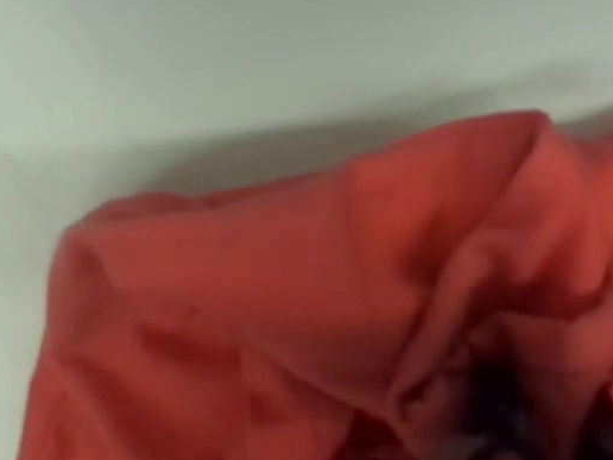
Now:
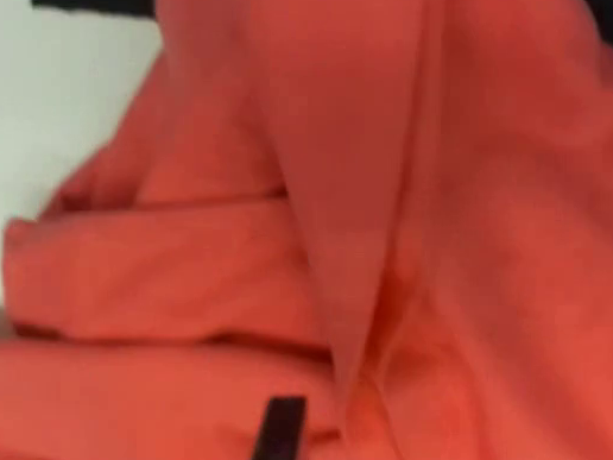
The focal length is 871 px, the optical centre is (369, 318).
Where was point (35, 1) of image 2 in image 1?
out of view
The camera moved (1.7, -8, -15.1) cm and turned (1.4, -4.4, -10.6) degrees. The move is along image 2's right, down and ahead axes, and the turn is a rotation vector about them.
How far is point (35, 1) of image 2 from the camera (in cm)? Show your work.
Same point in image 1: out of view, so can't triangulate
Depth by eye ≈ 30.9 cm
